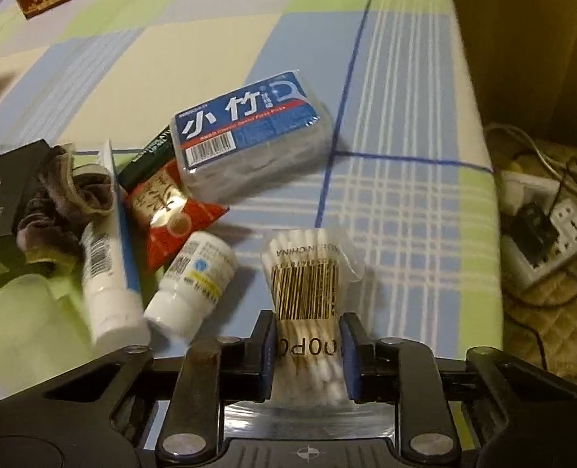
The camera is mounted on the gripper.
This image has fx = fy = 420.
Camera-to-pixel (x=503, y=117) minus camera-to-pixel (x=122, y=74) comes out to thirty-six centimetres.
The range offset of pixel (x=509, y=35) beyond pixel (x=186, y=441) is fifty-one centimetres.
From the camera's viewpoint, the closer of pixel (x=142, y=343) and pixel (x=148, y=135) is pixel (x=142, y=343).
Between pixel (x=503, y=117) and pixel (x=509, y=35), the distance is seventeen centimetres.
